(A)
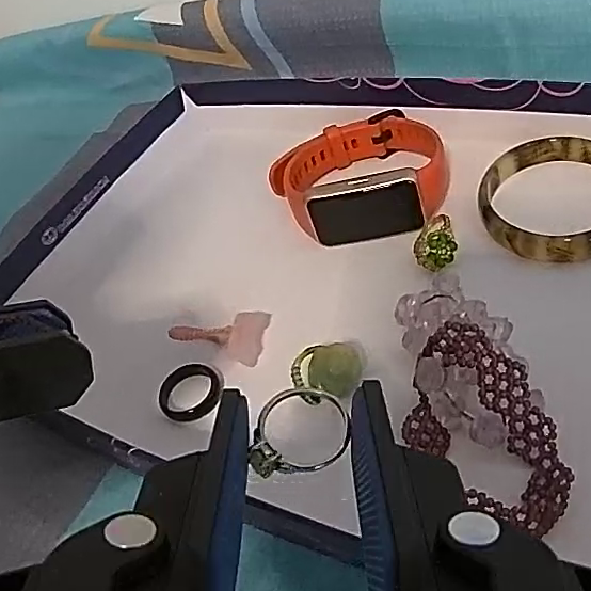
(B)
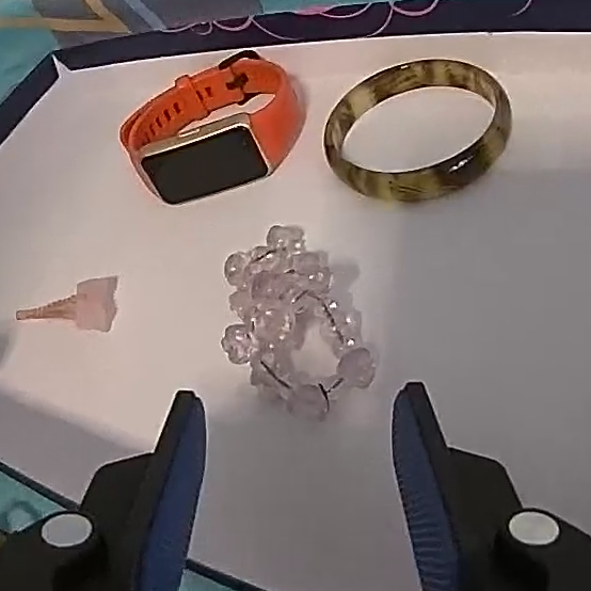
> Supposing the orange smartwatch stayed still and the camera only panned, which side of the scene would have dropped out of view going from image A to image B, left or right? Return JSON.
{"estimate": "left"}
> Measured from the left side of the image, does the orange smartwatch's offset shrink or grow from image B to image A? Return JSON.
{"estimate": "grow"}
